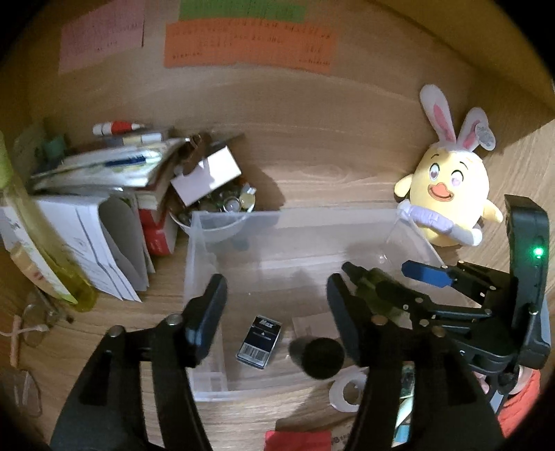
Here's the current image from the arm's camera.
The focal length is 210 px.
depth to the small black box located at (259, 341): 17.1 centimetres
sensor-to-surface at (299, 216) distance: 21.8 centimetres
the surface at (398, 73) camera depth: 22.0 centimetres
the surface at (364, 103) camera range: 25.4 centimetres
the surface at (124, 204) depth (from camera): 15.2 centimetres
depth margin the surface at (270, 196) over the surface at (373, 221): 8.3 centimetres
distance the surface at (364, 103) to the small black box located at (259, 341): 32.5 centimetres
